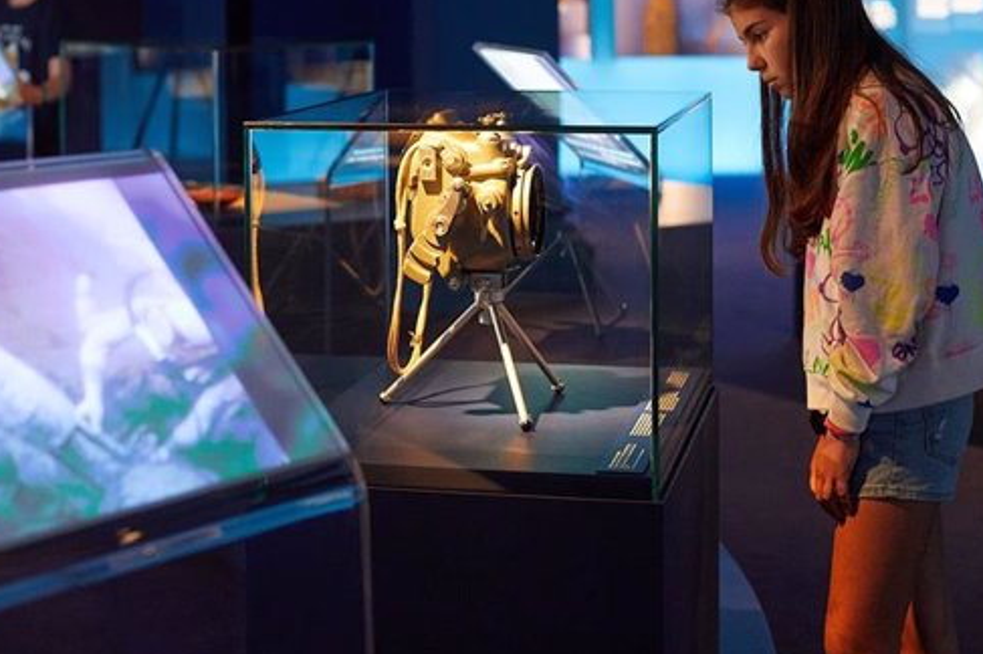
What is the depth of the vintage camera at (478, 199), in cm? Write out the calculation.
Opposite edges: (488, 115), (488, 273)
Real size: about 23.7 cm
Size in the image = 273 - 115 = 158 px
Focal length: about 2020 px
Distance from the camera = focal length * real size / size in the image = 2020 * 23.7 / 158 = 303.0 cm
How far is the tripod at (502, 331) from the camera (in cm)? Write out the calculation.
Opposite edges: (495, 276), (389, 403)
Real size: about 25.7 cm
Size in the image = sqrt((495 - 389)^2 + (403 - 276)^2) = 165 px
Distance from the camera = focal length * real size / size in the image = 2020 * 25.7 / 165 = 314.6 cm
